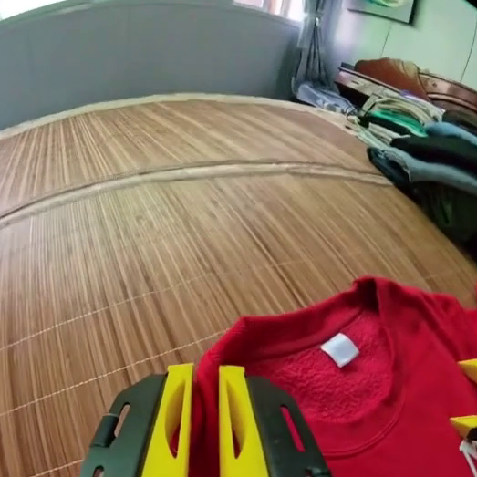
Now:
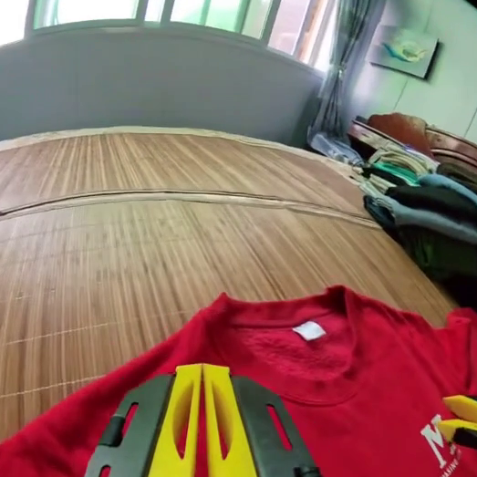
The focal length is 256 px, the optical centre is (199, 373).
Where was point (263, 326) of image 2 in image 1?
[287, 351]
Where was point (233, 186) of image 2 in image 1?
[221, 153]
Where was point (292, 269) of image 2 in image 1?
[307, 255]
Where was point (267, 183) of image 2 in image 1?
[260, 145]
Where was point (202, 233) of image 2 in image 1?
[191, 223]
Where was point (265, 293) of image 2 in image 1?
[279, 296]
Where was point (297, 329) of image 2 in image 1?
[327, 348]
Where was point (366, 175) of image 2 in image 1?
[363, 124]
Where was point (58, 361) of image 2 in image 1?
[38, 440]
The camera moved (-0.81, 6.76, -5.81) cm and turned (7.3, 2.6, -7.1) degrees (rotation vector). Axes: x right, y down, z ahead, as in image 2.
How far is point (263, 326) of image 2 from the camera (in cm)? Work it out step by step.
Same point in image 1: (287, 351)
Lens distortion: small
Without the rotation = (287, 351) rotated by (-7.3, -2.6, 7.1) degrees = (274, 394)
Parallax in y = 394 - 326 = 68 px
Pixels from centre = 394 - 373 = 21 px
Depth = (focal length · move down - pixels from centre · move ahead) / parallax = (256 · 6.76 - 21 · (-5.81)) / 68 = (1730.56 - (-122.01)) / 68 = 1852.57 / 68 = 27.2 cm
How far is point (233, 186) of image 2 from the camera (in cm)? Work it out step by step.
Same point in image 1: (221, 153)
Lens distortion: too large to triangulate
Depth ≈ 48.3 cm
